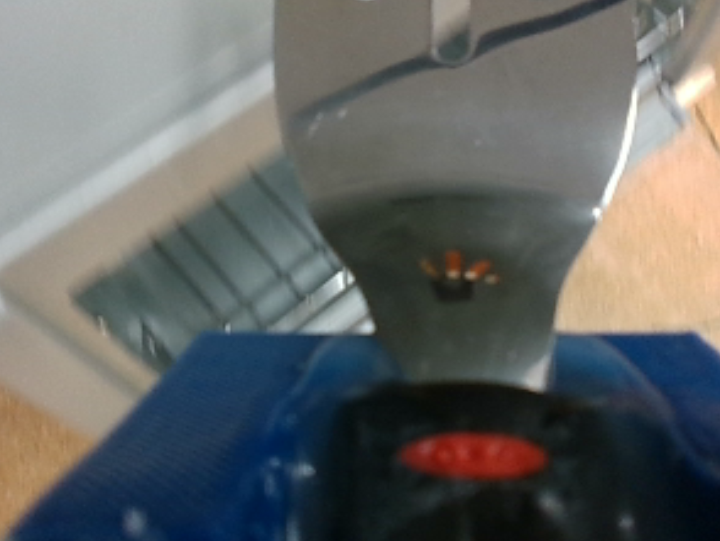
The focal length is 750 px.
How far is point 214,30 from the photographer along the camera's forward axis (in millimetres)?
192

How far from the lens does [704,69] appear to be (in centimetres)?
38.6

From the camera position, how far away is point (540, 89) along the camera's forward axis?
9.4cm

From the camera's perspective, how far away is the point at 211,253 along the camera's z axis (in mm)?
295

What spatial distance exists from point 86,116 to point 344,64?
110 mm

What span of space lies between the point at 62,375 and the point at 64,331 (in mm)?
14

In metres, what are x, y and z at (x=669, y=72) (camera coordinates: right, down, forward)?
(0.156, -0.100, 0.373)

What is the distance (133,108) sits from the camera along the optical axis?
0.611 feet

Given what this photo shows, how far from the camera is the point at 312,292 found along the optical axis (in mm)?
287

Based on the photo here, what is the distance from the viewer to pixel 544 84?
94 mm

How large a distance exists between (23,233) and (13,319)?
0.02 meters

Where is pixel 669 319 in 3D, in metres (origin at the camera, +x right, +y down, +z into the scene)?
(0.173, 0.027, 0.416)

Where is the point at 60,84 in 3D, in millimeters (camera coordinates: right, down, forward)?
(-74, -46, 188)

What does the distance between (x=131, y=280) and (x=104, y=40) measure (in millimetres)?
123

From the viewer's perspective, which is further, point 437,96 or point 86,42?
point 86,42

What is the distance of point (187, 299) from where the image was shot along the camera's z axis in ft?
0.95

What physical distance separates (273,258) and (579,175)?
209 mm

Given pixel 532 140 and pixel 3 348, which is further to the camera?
pixel 3 348

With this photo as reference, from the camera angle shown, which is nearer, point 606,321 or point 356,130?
point 356,130

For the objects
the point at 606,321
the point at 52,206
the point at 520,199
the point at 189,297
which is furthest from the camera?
the point at 606,321

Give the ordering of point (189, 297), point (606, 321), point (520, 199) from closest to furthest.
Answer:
point (520, 199)
point (189, 297)
point (606, 321)

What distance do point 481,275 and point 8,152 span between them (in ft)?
0.45

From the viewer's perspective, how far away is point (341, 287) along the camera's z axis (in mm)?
289
